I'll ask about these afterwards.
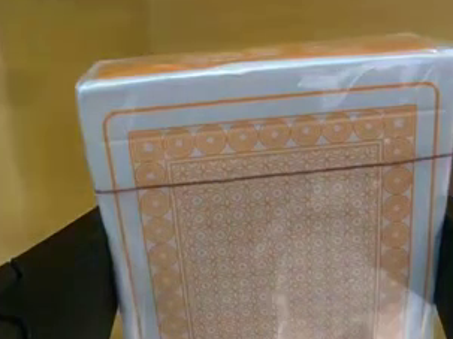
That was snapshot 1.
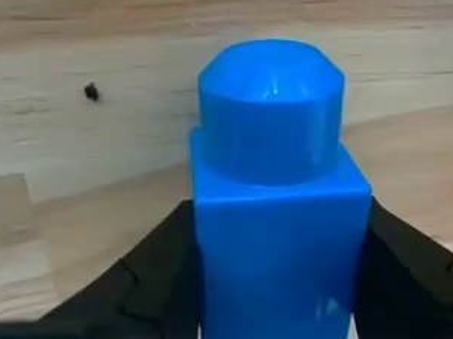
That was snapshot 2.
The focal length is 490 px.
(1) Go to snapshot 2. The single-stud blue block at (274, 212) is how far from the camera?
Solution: 3.1 inches
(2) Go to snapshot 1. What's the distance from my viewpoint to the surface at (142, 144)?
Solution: 3.2 inches
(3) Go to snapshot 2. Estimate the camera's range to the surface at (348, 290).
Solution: 3.5 inches
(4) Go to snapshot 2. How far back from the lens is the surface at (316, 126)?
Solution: 3.0 inches
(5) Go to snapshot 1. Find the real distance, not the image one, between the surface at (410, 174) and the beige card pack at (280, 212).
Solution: 0.9 inches
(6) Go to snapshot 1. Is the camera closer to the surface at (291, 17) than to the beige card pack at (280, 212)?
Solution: no
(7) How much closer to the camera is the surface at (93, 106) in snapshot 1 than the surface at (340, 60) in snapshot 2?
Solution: 1.0 inches
